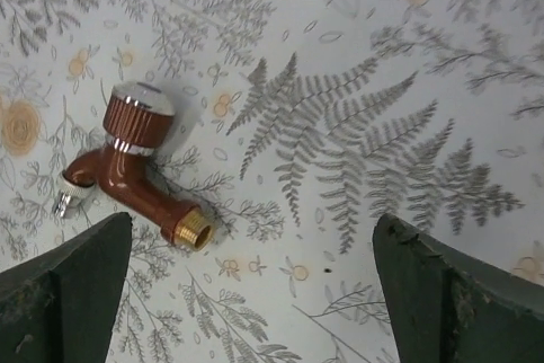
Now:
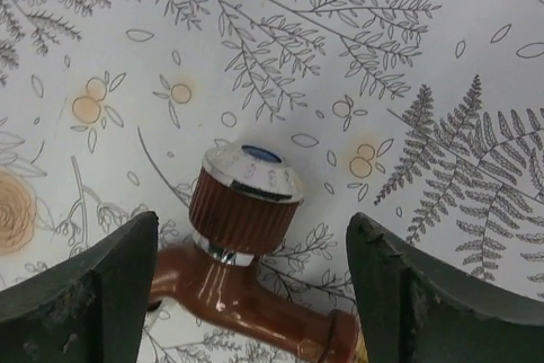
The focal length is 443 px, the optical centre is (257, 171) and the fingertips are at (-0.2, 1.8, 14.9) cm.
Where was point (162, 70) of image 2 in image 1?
[119, 45]
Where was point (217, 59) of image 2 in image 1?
[149, 39]
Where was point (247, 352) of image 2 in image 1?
[140, 233]
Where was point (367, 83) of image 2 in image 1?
[229, 56]
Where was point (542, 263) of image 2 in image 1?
[330, 184]
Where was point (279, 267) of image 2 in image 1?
[166, 174]
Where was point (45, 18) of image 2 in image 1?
[64, 14]
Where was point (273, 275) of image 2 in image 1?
[161, 179]
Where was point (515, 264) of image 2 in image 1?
[312, 183]
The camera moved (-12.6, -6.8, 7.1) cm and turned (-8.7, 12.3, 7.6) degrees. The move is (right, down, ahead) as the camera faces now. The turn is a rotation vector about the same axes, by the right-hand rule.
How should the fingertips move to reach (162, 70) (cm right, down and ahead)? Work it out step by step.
Same point in image 1: (119, 45)
Lens distortion: small
Without the rotation = (119, 45) rotated by (8.7, -12.3, -7.6) degrees = (-31, -20)
Disparity in x = -31 − 162 = -193 px
Pixels from centre = -31 − 257 = -288 px
Depth = (focal length × move right − pixels from centre × move ahead) / disparity = (443 × (-12.6) − (-288) × 7.1) / (-193) = (-5581.8 − (-2044.8)) / (-193) = -3537 / (-193) = 18.3 cm
Right of the camera = (x − centre x) × depth / focal length = (162 − 257) × 18.3 / 443 = -3.9 cm
Down from the camera = (y − centre y) × depth / focal length = (70 − 171) × 18.3 / 443 = -4.2 cm
Offset = (right, down, depth) − fingertips = (-3.9, -4.2, 18.3) − (-0.2, 1.8, 14.9) = (-3.7, -6.0, 3.4) cm
Between the fingers? no
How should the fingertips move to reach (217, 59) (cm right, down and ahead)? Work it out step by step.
Same point in image 1: (149, 39)
Lens distortion: small
Without the rotation = (149, 39) rotated by (8.7, -12.3, -7.6) degrees = (6, -29)
Disparity in x = 6 − 217 = -211 px
Pixels from centre = 6 − 257 = -251 px
Depth = (focal length × move right − pixels from centre × move ahead) / disparity = (443 × (-12.6) − (-251) × 7.1) / (-211) = (-5581.8 − (-1782.1)) / (-211) = -3799.7 / (-211) = 18.0 cm
Right of the camera = (x − centre x) × depth / focal length = (217 − 257) × 18.0 / 443 = -1.6 cm
Down from the camera = (y − centre y) × depth / focal length = (59 − 171) × 18.0 / 443 = -4.6 cm
Offset = (right, down, depth) − fingertips = (-1.6, -4.6, 18.0) − (-0.2, 1.8, 14.9) = (-1.4, -6.4, 3.1) cm
Between the fingers? no
